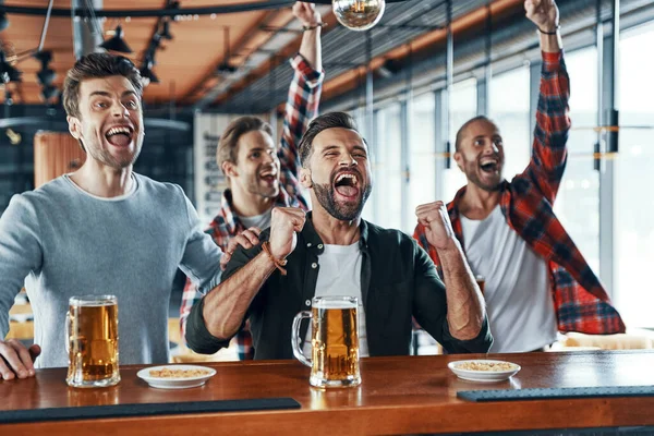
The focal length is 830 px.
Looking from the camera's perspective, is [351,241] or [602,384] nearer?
[602,384]

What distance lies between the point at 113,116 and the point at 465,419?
1.30 metres

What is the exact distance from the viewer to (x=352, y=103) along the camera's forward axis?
13570mm

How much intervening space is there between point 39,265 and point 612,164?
19.1 ft

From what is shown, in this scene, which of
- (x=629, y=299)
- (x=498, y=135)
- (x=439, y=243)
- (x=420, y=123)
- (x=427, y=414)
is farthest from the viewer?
(x=420, y=123)

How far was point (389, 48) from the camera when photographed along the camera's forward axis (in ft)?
30.1

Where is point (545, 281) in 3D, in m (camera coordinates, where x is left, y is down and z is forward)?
(-0.89, 0.26, 3.40)

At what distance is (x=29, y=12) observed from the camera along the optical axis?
11.0 ft

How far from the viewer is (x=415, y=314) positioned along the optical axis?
244cm

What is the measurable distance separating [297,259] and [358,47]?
7366mm

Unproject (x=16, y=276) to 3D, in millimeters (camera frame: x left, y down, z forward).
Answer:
(802, 151, 2146)

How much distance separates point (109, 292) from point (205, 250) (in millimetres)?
386

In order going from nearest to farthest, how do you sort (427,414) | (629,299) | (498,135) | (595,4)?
(427,414) < (498,135) < (595,4) < (629,299)

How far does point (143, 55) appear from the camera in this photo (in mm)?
12039

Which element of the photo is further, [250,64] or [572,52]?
[250,64]

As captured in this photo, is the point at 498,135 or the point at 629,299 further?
the point at 629,299

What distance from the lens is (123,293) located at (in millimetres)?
2322

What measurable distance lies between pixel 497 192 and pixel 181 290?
1.75 m

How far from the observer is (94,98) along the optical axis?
2.30 meters

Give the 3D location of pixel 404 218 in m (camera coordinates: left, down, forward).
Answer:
(-1.14, 0.01, 12.17)

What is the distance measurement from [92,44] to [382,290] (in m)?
5.38

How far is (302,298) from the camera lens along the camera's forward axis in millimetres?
2322

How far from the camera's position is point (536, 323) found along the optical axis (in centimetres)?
331
